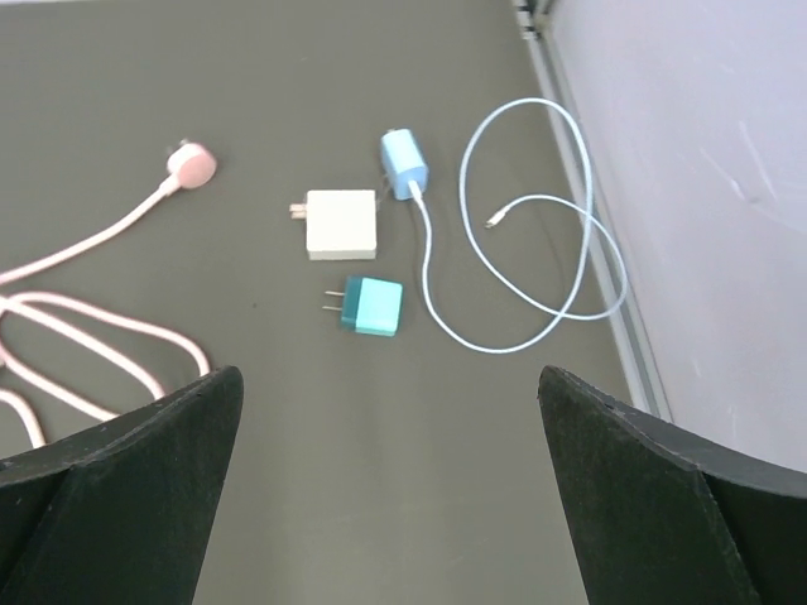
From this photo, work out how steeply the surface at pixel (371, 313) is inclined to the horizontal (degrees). 1°.
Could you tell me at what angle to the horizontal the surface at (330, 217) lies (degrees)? 1°.
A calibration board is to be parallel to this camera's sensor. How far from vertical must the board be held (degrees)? 71°.
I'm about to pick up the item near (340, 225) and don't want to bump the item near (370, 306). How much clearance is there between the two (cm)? 2.2 centimetres.
